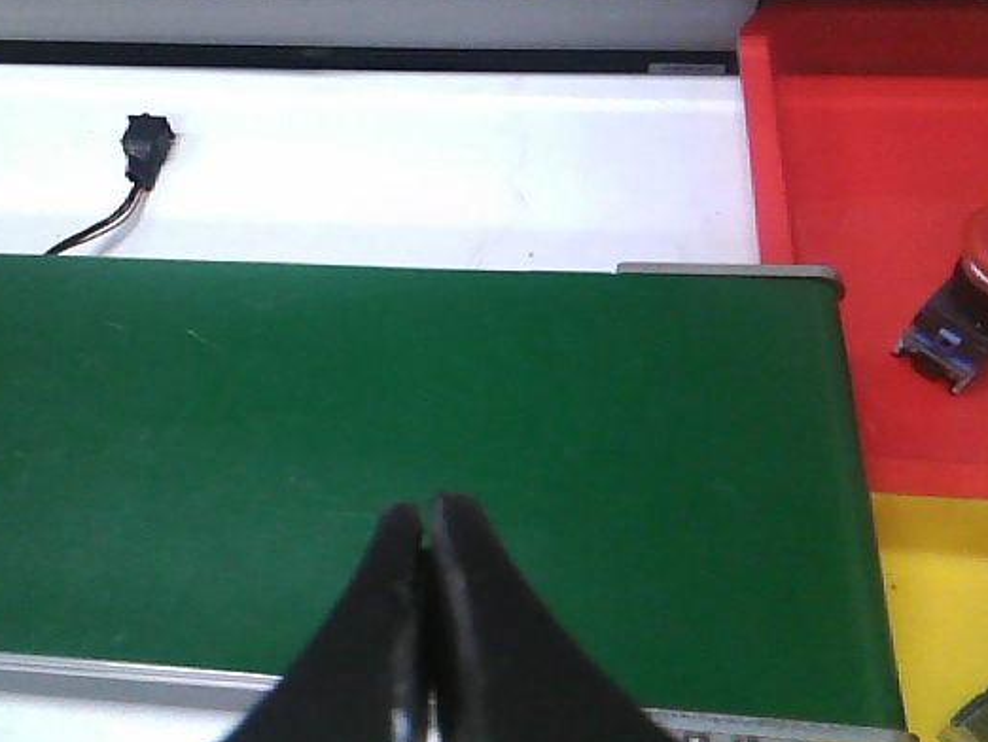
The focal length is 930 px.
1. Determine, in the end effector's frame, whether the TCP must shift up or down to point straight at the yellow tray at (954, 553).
down
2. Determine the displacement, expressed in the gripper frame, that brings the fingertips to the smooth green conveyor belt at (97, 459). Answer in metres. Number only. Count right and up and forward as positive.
-0.11, -0.08, 0.18
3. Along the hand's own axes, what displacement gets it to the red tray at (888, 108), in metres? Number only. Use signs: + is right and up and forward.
0.22, 0.01, 0.37
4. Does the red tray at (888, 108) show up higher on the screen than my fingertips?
yes
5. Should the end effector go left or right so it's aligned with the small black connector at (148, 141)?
left
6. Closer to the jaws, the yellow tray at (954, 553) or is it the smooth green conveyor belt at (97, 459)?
smooth green conveyor belt
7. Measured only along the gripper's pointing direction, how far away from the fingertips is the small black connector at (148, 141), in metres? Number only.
0.37
